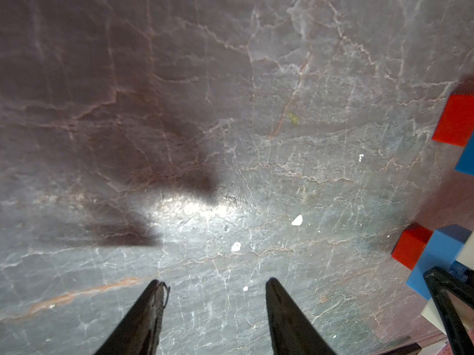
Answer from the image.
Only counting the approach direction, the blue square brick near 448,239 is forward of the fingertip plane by 0.07 m.
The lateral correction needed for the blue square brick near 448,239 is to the right.
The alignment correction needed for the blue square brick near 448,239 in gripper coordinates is 0.20 m to the right and 0.04 m down.
